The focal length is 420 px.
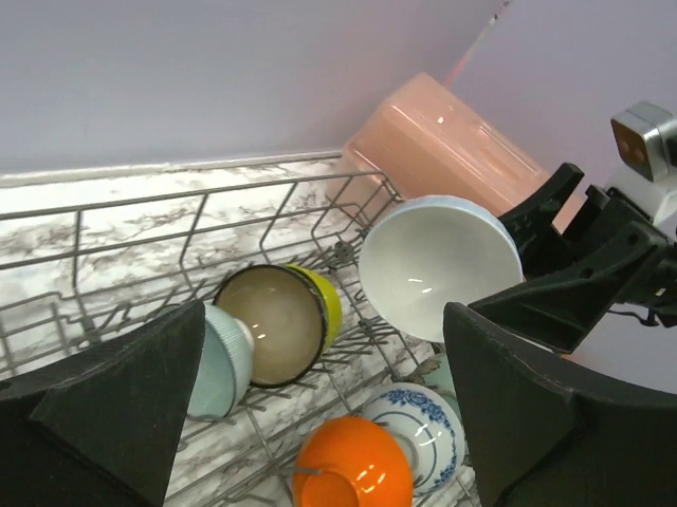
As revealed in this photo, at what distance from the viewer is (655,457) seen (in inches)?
2.07

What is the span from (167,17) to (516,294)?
1.477 feet

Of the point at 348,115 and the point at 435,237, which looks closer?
the point at 435,237

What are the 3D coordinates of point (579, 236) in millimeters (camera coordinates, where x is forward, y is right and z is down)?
(327, 188, -18)

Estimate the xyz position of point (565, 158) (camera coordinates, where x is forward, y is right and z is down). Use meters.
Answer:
(0.742, 0.403, -0.180)

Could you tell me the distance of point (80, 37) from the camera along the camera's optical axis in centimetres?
41.3

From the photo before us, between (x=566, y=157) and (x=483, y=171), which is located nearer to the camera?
(x=483, y=171)

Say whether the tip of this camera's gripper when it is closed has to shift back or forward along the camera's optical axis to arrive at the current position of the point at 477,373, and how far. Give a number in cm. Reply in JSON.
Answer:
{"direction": "back", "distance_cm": 3.8}

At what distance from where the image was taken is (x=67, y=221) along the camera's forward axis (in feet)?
1.601

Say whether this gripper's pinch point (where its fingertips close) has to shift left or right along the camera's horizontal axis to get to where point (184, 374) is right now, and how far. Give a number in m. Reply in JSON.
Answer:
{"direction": "left", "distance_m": 0.042}

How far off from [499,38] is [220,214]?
2.004 feet

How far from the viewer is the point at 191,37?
0.477m

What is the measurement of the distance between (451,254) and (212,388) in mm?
234

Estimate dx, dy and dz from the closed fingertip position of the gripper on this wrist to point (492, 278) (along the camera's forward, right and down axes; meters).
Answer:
(0.148, 0.115, -0.005)

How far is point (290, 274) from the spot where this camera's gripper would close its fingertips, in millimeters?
263

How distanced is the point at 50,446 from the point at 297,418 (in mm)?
444

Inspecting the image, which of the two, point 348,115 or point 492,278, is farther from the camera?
point 348,115

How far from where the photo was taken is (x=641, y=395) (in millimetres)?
67

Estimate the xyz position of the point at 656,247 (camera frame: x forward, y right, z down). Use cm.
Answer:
(24.5, 18.8, -0.7)

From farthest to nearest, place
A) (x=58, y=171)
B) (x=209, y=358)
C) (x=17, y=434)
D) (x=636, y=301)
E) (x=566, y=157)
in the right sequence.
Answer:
(x=566, y=157)
(x=58, y=171)
(x=209, y=358)
(x=636, y=301)
(x=17, y=434)

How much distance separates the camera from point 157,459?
0.360 feet

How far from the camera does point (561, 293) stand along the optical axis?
28.1cm

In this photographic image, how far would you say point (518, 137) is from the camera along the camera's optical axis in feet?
2.586

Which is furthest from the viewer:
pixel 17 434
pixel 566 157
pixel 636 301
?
pixel 566 157

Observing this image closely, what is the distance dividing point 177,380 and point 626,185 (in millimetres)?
322

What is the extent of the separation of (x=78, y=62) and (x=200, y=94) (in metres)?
0.149

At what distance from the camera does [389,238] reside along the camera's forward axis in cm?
30.7
